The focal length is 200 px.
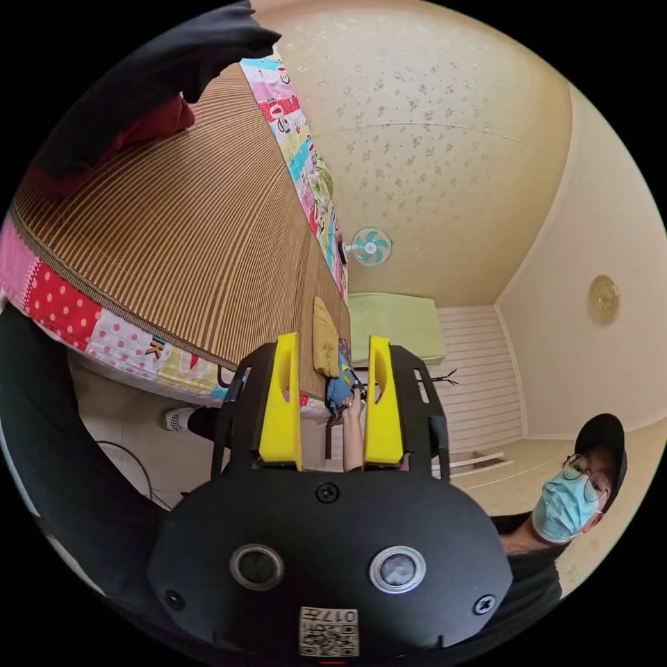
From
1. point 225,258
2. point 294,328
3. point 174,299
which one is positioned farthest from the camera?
point 294,328

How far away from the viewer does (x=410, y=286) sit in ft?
9.216

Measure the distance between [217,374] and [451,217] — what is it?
249.0cm

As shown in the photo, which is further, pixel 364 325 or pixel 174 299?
pixel 364 325

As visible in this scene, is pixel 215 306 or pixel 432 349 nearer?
pixel 215 306

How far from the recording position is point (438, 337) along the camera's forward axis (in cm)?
281.4

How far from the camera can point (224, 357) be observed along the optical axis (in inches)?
17.26

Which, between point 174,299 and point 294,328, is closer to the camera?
point 174,299

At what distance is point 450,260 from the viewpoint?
2273 millimetres

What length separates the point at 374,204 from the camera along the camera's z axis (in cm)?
171.4

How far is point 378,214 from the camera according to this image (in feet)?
5.941

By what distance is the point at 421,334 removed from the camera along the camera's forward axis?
2.833 m

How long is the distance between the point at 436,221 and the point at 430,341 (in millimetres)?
1715

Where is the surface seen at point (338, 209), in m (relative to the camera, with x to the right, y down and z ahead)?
(0.010, -1.366, 1.778)

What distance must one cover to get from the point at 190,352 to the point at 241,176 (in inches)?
23.86

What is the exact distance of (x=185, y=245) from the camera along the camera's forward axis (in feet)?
1.066

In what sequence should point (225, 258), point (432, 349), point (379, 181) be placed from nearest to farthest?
point (225, 258)
point (379, 181)
point (432, 349)

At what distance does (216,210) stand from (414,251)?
2.357 m

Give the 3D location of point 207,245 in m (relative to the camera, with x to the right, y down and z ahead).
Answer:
(-0.322, -0.235, 0.387)

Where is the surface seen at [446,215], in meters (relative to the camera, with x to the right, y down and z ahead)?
(1.192, -1.378, 1.695)

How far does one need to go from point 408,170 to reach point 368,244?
85.8 centimetres

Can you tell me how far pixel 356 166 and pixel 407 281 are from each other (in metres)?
1.744

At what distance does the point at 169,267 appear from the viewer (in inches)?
11.49
